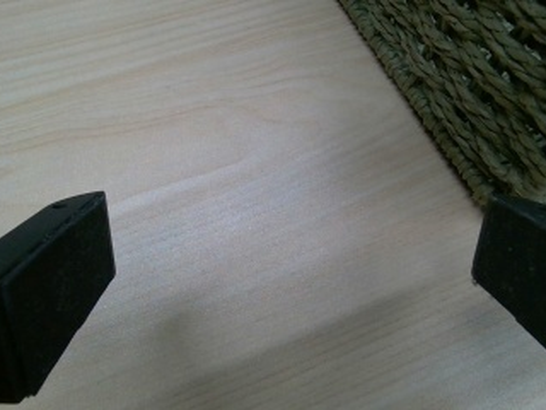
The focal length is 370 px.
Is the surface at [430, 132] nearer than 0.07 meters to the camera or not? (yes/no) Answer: no
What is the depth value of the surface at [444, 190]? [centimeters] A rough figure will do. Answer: approximately 13 centimeters
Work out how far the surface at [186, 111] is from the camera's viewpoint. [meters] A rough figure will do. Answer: approximately 0.15 meters
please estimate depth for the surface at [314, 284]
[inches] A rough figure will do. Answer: approximately 5 inches
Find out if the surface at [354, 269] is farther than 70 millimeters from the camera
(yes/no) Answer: yes
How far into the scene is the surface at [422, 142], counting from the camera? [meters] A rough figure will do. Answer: approximately 0.14 meters
